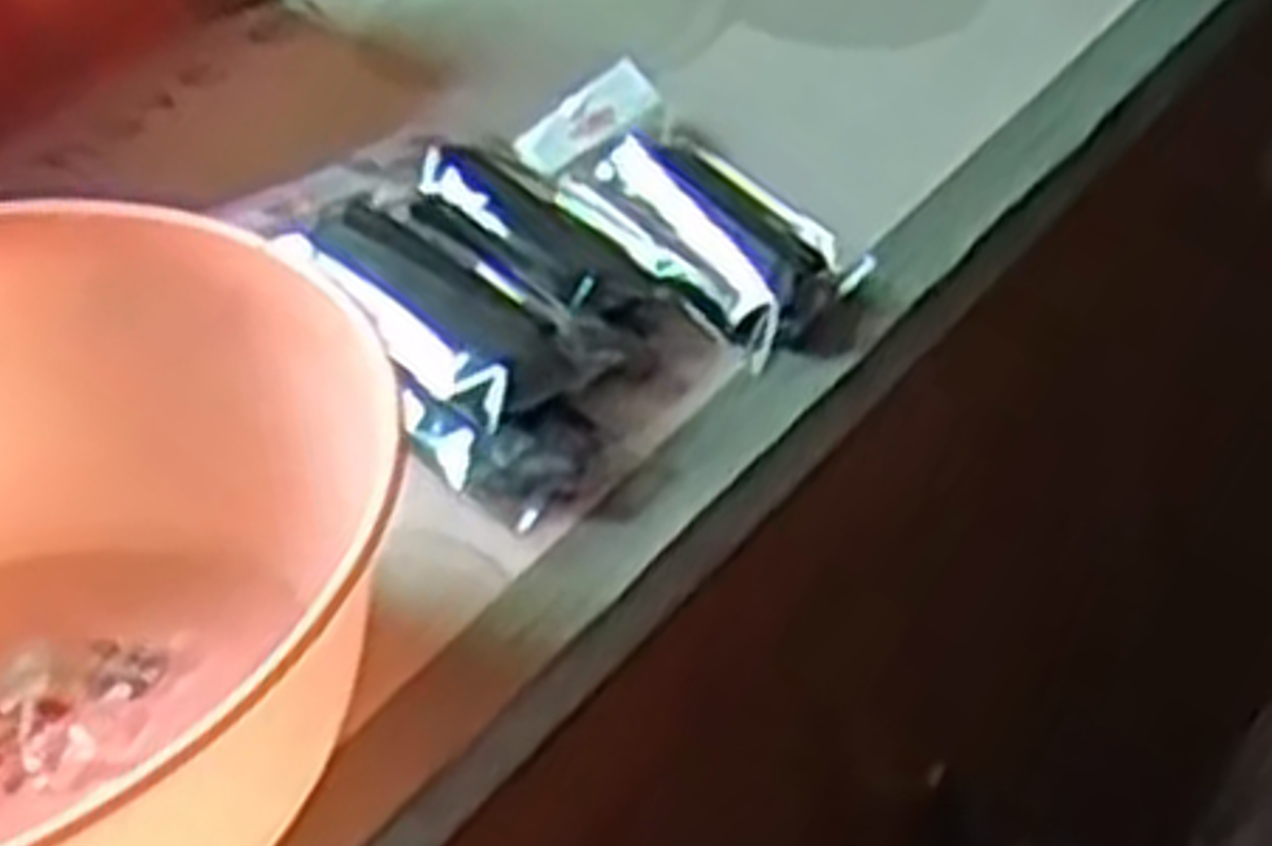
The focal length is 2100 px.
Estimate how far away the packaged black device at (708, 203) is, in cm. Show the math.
Opposite edges: (560, 100), (822, 319)
Real size: about 10.9 cm
Size in the image = sqrt((822 - 560)^2 + (319 - 100)^2) = 341 px
Depth = focal length * real size / size in the image = 2100 * 10.9 / 341 = 67.1 cm
